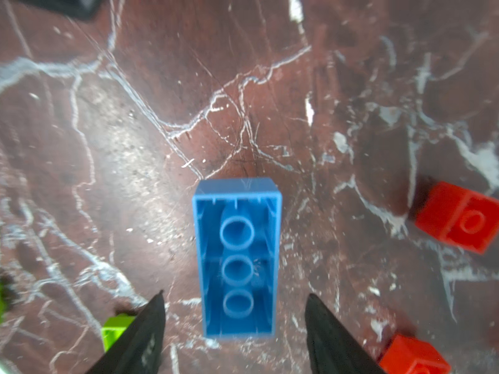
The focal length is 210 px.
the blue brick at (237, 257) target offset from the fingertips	1 mm to the right, 26 mm up, 0 mm forward.
